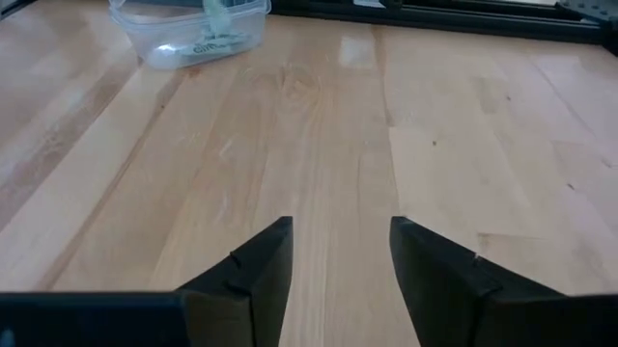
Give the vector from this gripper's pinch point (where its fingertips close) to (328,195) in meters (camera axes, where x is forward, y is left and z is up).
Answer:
(0.100, -0.001, 0.005)

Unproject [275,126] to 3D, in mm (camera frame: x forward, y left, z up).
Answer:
(253, 28, 39)

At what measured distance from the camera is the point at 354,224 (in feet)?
0.641

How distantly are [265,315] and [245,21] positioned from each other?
31.0 cm

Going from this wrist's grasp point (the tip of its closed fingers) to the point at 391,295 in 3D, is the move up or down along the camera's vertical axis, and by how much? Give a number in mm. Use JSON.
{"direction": "down", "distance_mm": 46}

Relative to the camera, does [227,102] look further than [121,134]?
Yes

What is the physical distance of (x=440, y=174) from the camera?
0.750 ft

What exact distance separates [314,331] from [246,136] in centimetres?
14.9

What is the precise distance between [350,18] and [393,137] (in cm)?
22.4

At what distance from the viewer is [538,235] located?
0.199 metres

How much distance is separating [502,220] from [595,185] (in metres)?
0.092

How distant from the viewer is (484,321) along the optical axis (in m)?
0.058

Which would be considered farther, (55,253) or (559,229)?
(559,229)

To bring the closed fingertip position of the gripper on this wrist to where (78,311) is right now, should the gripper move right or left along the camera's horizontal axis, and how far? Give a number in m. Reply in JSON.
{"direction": "left", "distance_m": 0.037}

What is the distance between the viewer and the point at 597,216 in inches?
8.34

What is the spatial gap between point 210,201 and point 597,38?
50.8 cm

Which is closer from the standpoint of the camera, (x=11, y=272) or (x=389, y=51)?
(x=11, y=272)

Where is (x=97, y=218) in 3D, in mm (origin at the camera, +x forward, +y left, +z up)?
(186, 128, -26)

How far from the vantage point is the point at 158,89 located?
27.7 cm

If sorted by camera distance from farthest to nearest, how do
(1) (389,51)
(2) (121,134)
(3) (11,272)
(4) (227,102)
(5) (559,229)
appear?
(1) (389,51) > (4) (227,102) > (2) (121,134) > (5) (559,229) > (3) (11,272)

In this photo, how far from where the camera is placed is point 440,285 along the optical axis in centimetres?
7.2

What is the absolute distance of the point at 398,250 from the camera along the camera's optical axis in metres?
0.097

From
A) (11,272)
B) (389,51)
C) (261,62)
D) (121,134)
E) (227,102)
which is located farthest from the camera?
(389,51)

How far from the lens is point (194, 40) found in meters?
0.299

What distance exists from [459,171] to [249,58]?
229 millimetres

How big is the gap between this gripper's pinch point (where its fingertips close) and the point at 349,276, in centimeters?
7.5

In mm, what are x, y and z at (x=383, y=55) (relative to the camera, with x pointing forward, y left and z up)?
(346, -81, 133)
